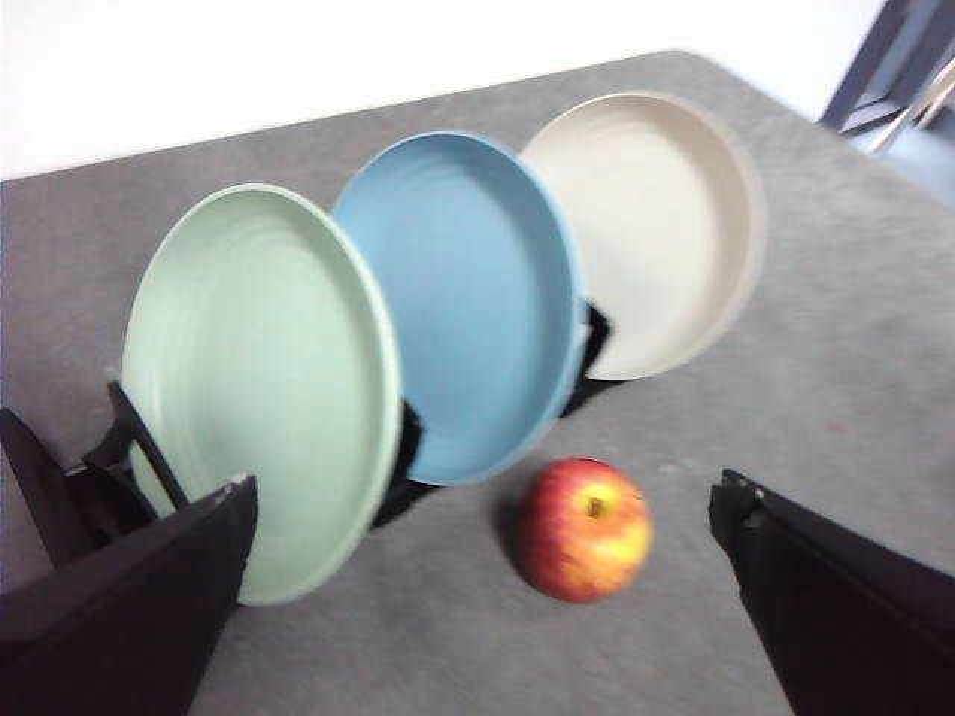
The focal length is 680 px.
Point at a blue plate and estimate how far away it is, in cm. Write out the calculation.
Pixel: (466, 245)
Opposite edges: (425, 135), (522, 454)
Span in the image = sqrt((522 - 425)^2 + (454 - 135)^2) = 333 px
Actual span: about 19.7 cm
Depth = focal length * actual span / span in the image = 680 * 19.7 / 333 = 40.2 cm
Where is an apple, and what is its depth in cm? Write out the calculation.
Pixel: (585, 536)
Opposite edges: (559, 599), (609, 466)
Span in the image = sqrt((609 - 559)^2 + (599 - 466)^2) = 142 px
Actual span: about 7.8 cm
Depth = focal length * actual span / span in the image = 680 * 7.8 / 142 = 37.4 cm
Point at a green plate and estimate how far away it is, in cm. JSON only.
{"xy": [260, 358], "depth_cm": 36.8}
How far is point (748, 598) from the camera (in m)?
0.12
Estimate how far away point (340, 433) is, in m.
0.33
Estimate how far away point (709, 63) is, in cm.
98.7
